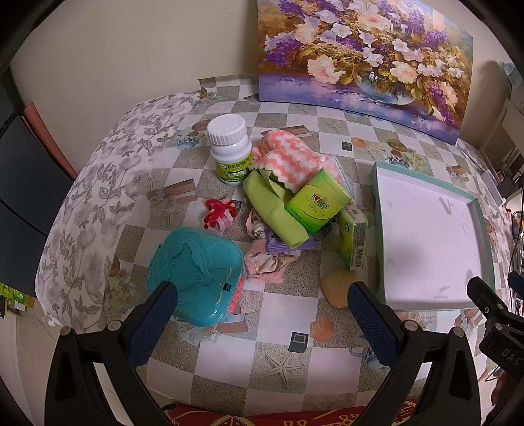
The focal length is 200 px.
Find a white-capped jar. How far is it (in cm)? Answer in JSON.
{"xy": [230, 141], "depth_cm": 23.3}
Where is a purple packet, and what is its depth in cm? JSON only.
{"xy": [275, 244], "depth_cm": 23.0}
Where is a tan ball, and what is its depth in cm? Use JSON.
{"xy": [335, 283], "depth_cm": 22.4}
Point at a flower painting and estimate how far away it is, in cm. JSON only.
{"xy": [386, 73], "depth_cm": 30.2}
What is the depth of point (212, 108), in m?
0.44
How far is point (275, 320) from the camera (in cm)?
22.0
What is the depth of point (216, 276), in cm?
16.1
